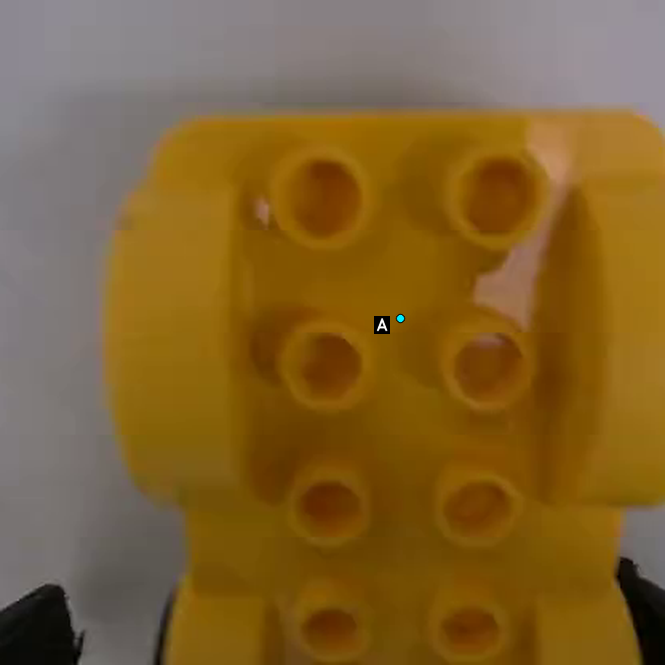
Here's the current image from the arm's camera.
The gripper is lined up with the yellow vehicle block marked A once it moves 0.6 cm right and 5.1 cm up.
